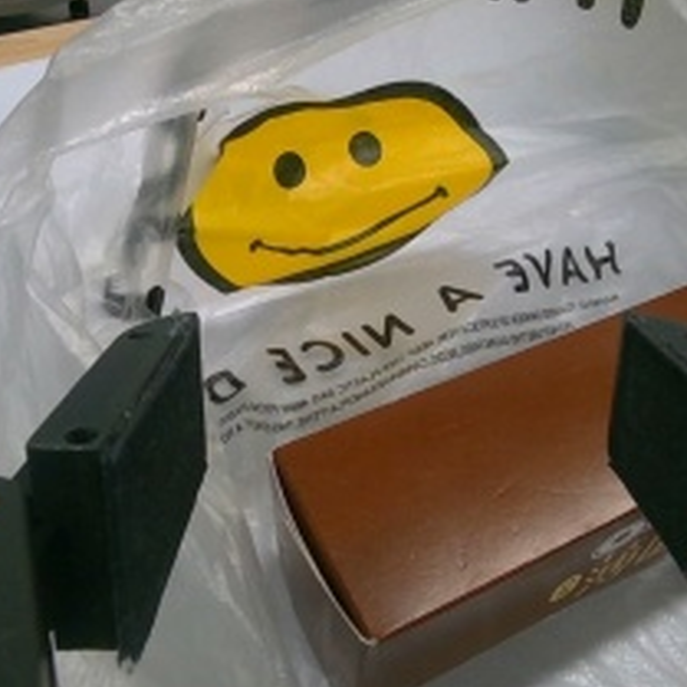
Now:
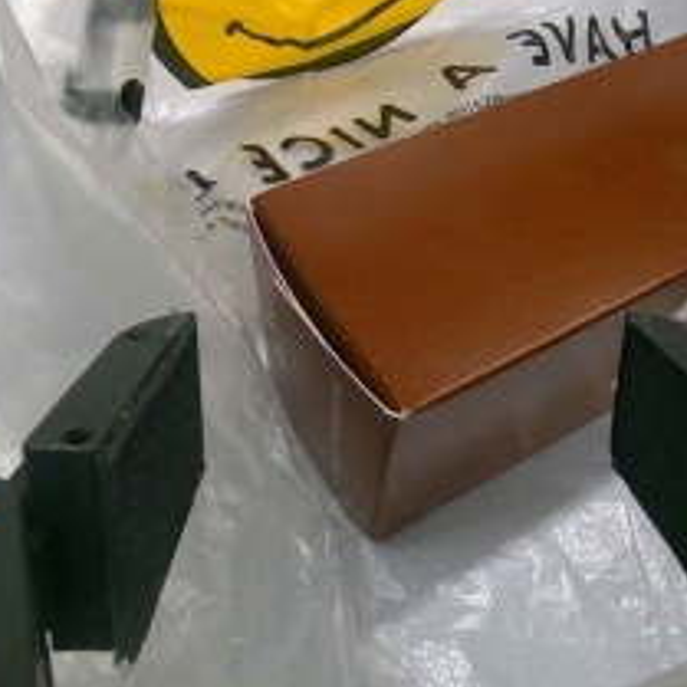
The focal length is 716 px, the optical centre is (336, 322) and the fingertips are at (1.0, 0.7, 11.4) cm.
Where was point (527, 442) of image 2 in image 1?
[488, 637]
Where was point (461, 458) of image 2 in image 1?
[426, 660]
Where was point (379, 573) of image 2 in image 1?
out of view
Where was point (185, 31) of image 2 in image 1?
[214, 247]
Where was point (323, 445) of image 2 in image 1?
[316, 637]
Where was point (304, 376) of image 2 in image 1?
[303, 579]
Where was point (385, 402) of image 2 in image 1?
[360, 630]
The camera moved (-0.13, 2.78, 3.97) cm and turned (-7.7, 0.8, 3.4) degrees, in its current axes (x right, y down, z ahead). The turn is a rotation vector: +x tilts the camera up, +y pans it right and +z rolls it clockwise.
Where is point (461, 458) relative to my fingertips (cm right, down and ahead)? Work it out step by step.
Match in image 1: (426, 660)
Lens distortion: small
With the camera's turn undone = (426, 660) rotated by (7.7, -0.8, -3.4) degrees = (428, 543)
Shift in y = 543 − 458 = 85 px
Pixels from centre = 543 − 322 = 221 px
Depth = (focal length × move down − pixels from centre × move ahead) / shift = (716 × 2.78 − 221 × 3.97) / 85 = (1990.48 − 877.37) / 85 = 1113.11 / 85 = 13.1 cm
Right of the camera = (x − centre x) × depth / focal length = (461 − 336) × 13.1 / 716 = 2.3 cm
Down from the camera = (y − centre y) × depth / focal length = (458 − 322) × 13.1 / 716 = 2.5 cm
Offset = (right, down, depth) − fingertips = (2.3, 2.5, 13.1) − (1.0, 0.7, 11.4) = (1.3, 1.8, 1.7) cm
Between the fingers? no
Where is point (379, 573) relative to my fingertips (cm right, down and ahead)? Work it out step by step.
Match in image 1: out of view, so can't triangulate
Estimated depth ≈ 13.7 cm
Right of the camera = (x − centre x) × depth / focal length = (379 − 336) × 13.7 / 716 = 0.8 cm
Down from the camera = (y − centre y) × depth / focal length = (573 − 322) × 13.7 / 716 = 4.8 cm
Offset = (right, down, depth) − fingertips = (0.8, 4.8, 13.7) − (1.0, 0.7, 11.4) = (-0.2, 4.1, 2.3) cm
Between the fingers? no
